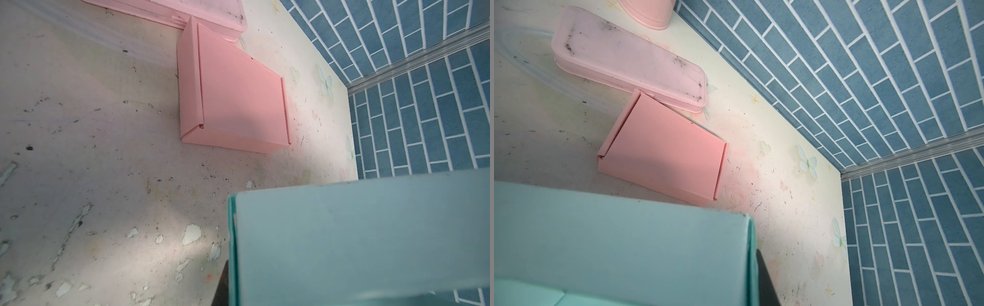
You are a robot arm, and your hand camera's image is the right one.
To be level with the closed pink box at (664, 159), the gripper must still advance 14.6cm.
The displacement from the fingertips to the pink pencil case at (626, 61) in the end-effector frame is 16.8cm left, 9.5cm up and 22.9cm forward.
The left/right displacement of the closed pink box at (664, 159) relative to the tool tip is 10.3cm left.
